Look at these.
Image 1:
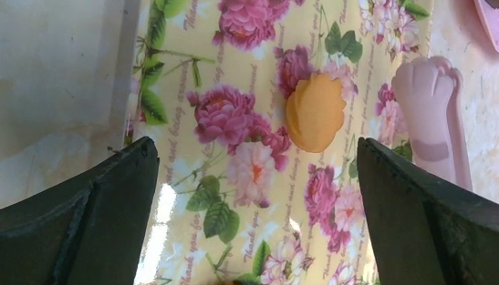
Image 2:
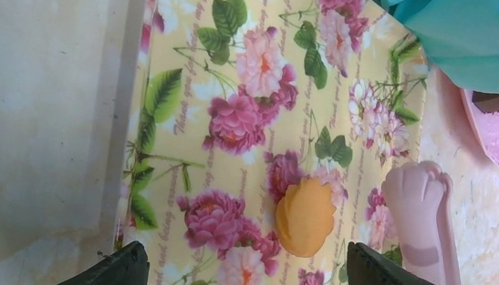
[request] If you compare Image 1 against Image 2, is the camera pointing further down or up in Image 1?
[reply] down
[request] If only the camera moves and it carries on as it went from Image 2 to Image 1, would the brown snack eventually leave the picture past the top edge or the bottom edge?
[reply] the top edge
